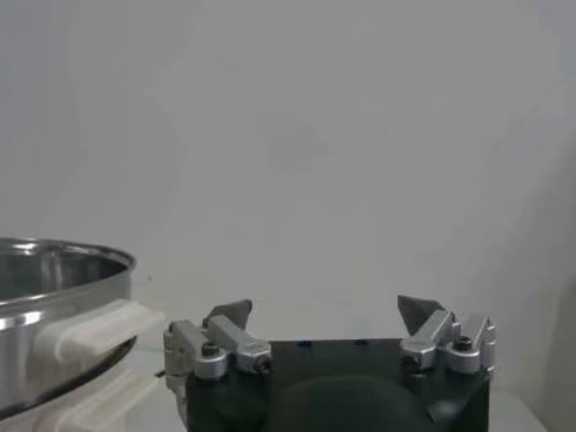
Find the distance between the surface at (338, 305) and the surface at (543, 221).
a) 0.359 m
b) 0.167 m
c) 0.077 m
a

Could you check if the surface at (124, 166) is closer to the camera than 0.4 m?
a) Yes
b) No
b

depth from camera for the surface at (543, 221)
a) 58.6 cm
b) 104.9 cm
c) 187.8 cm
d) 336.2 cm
a

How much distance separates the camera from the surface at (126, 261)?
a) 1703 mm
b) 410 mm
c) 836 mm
b

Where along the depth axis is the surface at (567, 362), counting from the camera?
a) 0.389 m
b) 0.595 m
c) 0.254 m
b

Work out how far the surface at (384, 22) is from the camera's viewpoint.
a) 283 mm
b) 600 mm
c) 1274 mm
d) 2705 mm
b

